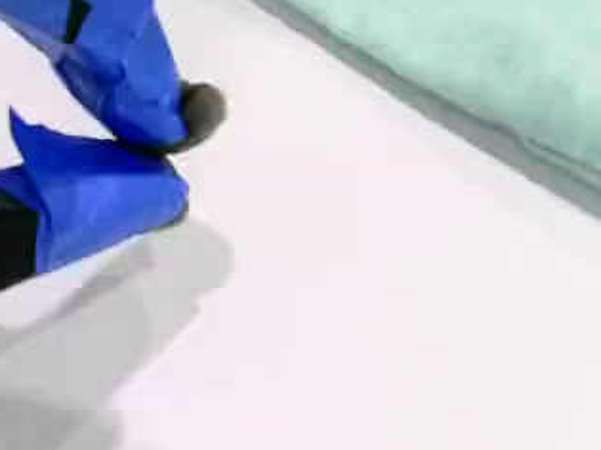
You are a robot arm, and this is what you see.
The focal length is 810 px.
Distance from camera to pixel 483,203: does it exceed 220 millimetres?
no
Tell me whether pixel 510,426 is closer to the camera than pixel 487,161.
yes
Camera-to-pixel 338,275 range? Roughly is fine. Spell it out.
one hundred forty-seven millimetres
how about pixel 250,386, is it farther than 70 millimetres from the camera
yes
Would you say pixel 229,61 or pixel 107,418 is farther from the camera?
pixel 229,61
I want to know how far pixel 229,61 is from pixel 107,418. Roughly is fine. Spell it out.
ninety-one millimetres
